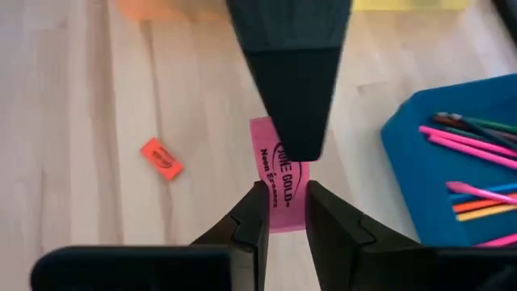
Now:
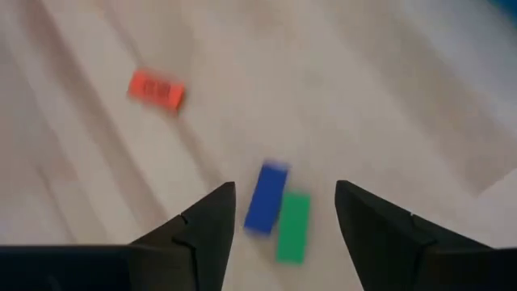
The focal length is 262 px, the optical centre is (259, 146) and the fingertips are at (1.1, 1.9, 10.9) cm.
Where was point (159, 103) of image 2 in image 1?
[159, 170]
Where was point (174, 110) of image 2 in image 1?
[167, 180]
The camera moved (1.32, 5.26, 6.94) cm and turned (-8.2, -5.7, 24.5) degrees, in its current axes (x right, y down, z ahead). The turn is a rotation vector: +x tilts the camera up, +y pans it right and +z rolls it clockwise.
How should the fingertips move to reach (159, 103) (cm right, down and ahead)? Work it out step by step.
Same point in image 1: (159, 170)
Lens distortion: small
Without the rotation = (159, 170) rotated by (8.2, 5.7, -24.5) degrees = (198, 166)
Parallax in y = 166 - 103 = 63 px
Pixels from centre = 166 - 146 = 20 px
Depth = (focal length × move down - pixels from centre × move ahead) / parallax = (262 × 5.26 - 20 × 6.94) / 63 = (1378.12 - 138.8) / 63 = 1239.32 / 63 = 19.7 cm
Right of the camera = (x - centre x) × depth / focal length = (159 - 259) × 19.7 / 262 = -7.5 cm
Down from the camera = (y - centre y) × depth / focal length = (103 - 146) × 19.7 / 262 = -3.2 cm
From the fingertips = (right, down, depth) - fingertips = (-7.5, -3.2, 19.7) - (1.1, 1.9, 10.9) = (-8.6, -5.1, 8.8) cm
If I closed now, would that point be between the fingertips? no
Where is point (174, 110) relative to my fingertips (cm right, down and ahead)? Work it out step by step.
Same point in image 1: (167, 180)
Lens distortion: small
Without the rotation = (167, 180) rotated by (8.2, 5.7, -24.5) degrees = (209, 171)
Parallax in y = 171 - 110 = 61 px
Pixels from centre = 171 - 146 = 25 px
Depth = (focal length × move down - pixels from centre × move ahead) / parallax = (262 × 5.26 - 25 × 6.94) / 61 = (1378.12 - 173.5) / 61 = 1204.62 / 61 = 19.7 cm
Right of the camera = (x - centre x) × depth / focal length = (174 - 259) × 19.7 / 262 = -6.4 cm
Down from the camera = (y - centre y) × depth / focal length = (110 - 146) × 19.7 / 262 = -2.7 cm
From the fingertips = (right, down, depth) - fingertips = (-6.4, -2.7, 19.7) - (1.1, 1.9, 10.9) = (-7.5, -4.6, 8.8) cm
If I closed now, would that point be between the fingertips? no
